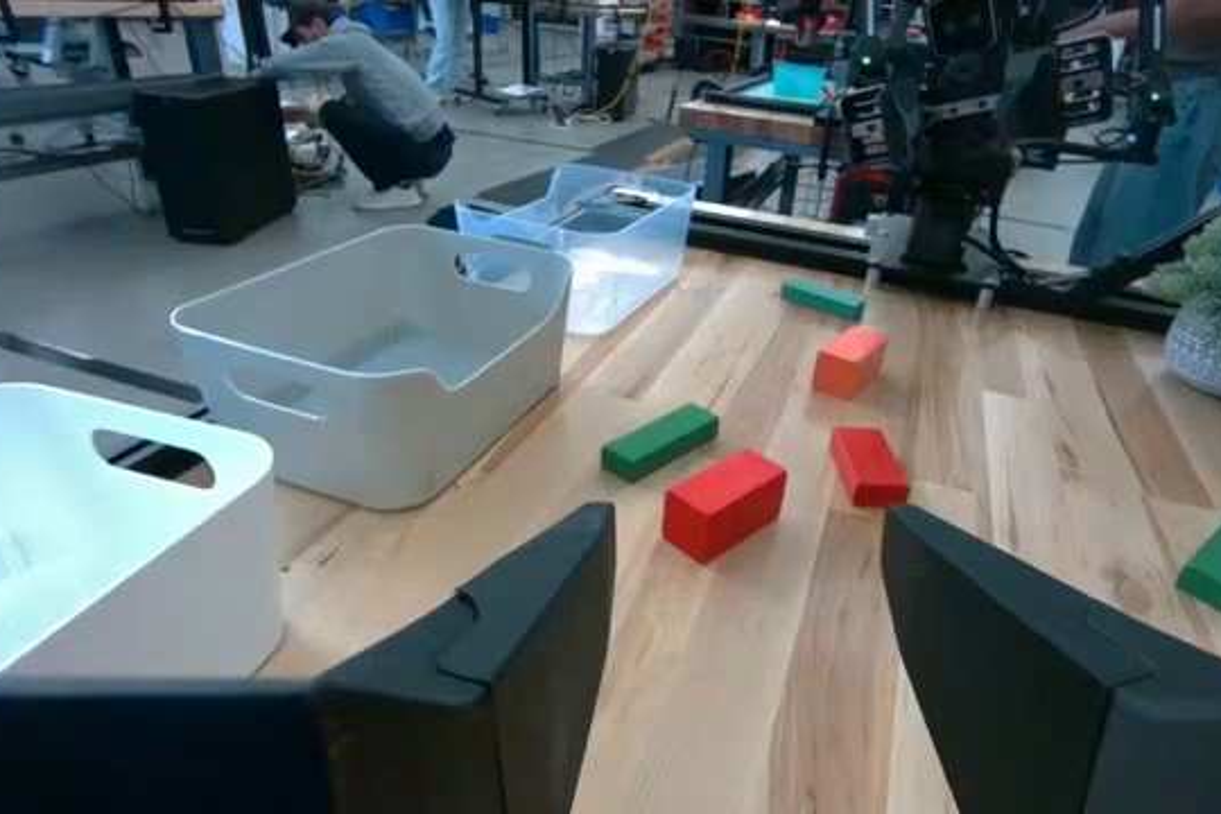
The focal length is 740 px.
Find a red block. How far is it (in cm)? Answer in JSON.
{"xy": [722, 505], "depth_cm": 34.6}
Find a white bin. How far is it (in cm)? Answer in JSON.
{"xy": [410, 383], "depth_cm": 32.4}
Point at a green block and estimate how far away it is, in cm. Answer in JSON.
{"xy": [641, 451], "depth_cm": 40.6}
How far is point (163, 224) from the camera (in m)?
3.355
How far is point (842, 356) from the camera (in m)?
0.498
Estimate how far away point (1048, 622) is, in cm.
7.1
